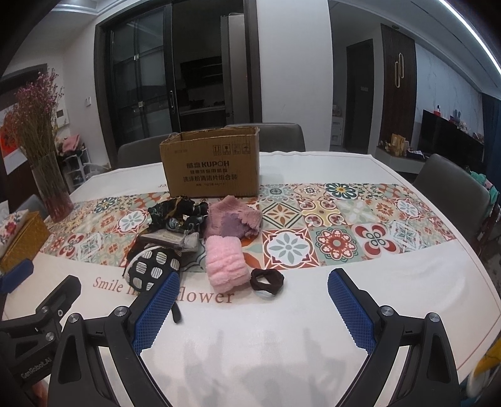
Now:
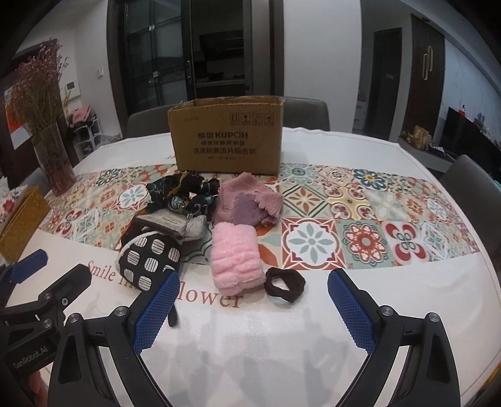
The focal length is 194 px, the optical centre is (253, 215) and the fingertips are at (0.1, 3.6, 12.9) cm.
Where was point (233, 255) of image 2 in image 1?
[222, 258]
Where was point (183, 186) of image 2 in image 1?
[178, 209]
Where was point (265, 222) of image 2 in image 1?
[248, 235]
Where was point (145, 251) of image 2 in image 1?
[151, 262]
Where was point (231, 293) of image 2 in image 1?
[223, 289]
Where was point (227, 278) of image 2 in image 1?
[220, 276]
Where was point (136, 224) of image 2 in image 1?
[140, 243]
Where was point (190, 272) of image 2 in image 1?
[189, 278]
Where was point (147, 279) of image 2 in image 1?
[152, 284]
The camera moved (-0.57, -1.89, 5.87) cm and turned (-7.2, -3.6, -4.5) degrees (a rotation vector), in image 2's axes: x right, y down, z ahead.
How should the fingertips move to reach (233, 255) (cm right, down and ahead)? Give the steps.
In image 1: (222, 258)
Lens distortion: small
Without the rotation = (222, 258) rotated by (7.2, 3.6, 4.5) degrees = (233, 231)
Disparity in y = 231 - 255 = -24 px
Pixels from centre = 231 - 215 = 16 px
Depth = (focal length * move down - pixels from centre * move ahead) / disparity = (194 * (-1.89) - 16 * 5.87) / (-24) = (-366.66 - 93.92) / (-24) = -460.58 / (-24) = 19.2 cm
Right of the camera = (x - centre x) * depth / focal length = (233 - 253) * 19.2 / 194 = -2.0 cm
Down from the camera = (y - centre y) * depth / focal length = (255 - 215) * 19.2 / 194 = 4.0 cm
From the fingertips = (right, down, depth) - fingertips = (-2.0, 4.0, 19.2) - (0.1, 3.6, 12.9) = (-2.1, 0.4, 6.3) cm
Is that point where the fingertips would close? no
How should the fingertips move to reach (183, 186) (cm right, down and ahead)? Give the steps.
In image 1: (178, 209)
Lens distortion: small
Without the rotation = (178, 209) rotated by (7.2, 3.6, 4.5) degrees = (192, 179)
Disparity in x = 192 - 183 = 9 px, too small to triangulate
Depth: about 27.5 cm
Right of the camera: about -10.6 cm
Down from the camera: about -4.5 cm
From the fingertips = (right, down, depth) - fingertips = (-10.6, -4.5, 27.5) - (0.1, 3.6, 12.9) = (-10.7, -8.1, 14.6) cm
Is that point where the fingertips would close? no
